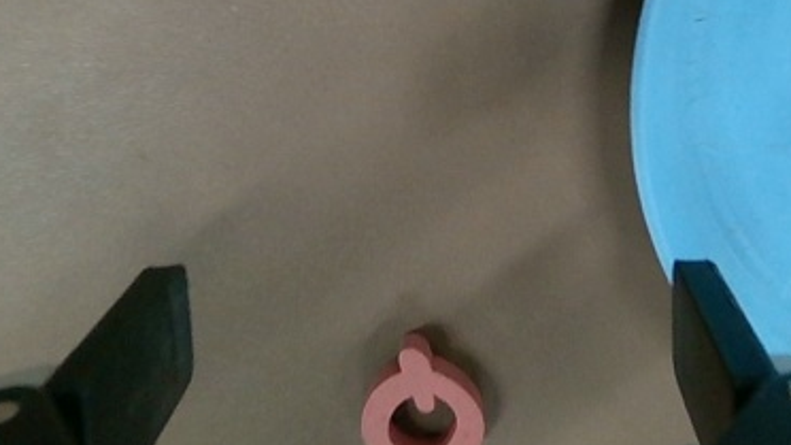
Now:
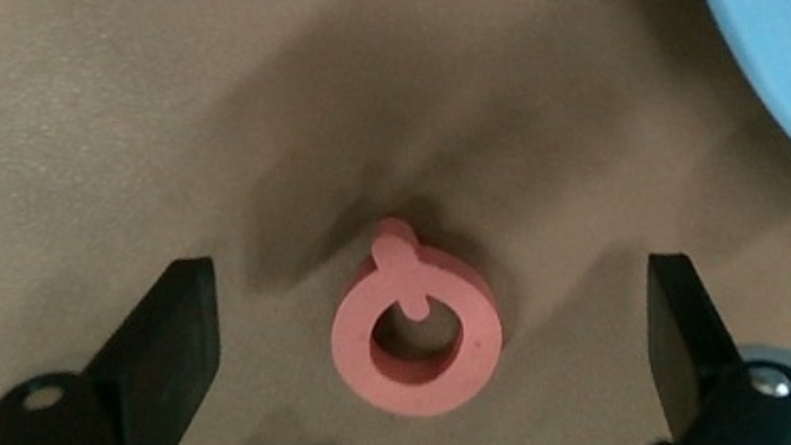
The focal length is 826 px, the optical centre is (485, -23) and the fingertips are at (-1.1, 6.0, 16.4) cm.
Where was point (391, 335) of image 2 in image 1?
[404, 418]
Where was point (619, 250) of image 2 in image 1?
[577, 377]
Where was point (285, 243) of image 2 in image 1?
[337, 341]
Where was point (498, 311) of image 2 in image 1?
[483, 413]
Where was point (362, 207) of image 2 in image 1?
[396, 323]
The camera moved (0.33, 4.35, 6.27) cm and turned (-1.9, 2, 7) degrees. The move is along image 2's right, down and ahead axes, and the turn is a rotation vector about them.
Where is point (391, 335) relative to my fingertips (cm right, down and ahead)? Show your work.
Match in image 1: (404, 418)
Lens distortion: small
Corrected for the turn = (404, 418) rotated by (1.9, -2, -7) degrees = (429, 393)
Parallax in y = 393 - 335 = 58 px
Pixels from centre = 393 - (-23) = 416 px
Depth = (focal length · move down - pixels from centre · move ahead) / parallax = (826 · 4.35 - 416 · 6.27) / 58 = (3593.1 - 2608.32) / 58 = 984.78 / 58 = 17.0 cm
Right of the camera = (x - centre x) · depth / focal length = (391 - 485) · 17.0 / 826 = -1.9 cm
Down from the camera = (y - centre y) · depth / focal length = (335 - (-23)) · 17.0 / 826 = 7.4 cm
Offset = (right, down, depth) - fingertips = (-1.9, 7.4, 17.0) - (-1.1, 6.0, 16.4) = (-0.8, 1.4, 0.6) cm
Between the fingers? maybe
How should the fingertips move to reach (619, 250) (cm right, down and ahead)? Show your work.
Match in image 1: (577, 377)
Lens distortion: small
Corrected for the turn = (577, 377) rotated by (1.9, -2, -7) degrees = (592, 330)
Parallax in y = 330 - 250 = 80 px
Pixels from centre = 330 - (-23) = 353 px
Depth = (focal length · move down - pixels from centre · move ahead) / parallax = (826 · 4.35 - 353 · 6.27) / 80 = (3593.1 - 2213.31) / 80 = 1379.79 / 80 = 17.2 cm
Right of the camera = (x - centre x) · depth / focal length = (619 - 485) · 17.2 / 826 = 2.8 cm
Down from the camera = (y - centre y) · depth / focal length = (250 - (-23)) · 17.2 / 826 = 5.7 cm
Offset = (right, down, depth) - fingertips = (2.8, 5.7, 17.2) - (-1.1, 6.0, 16.4) = (3.9, -0.3, 0.8) cm
Between the fingers? maybe
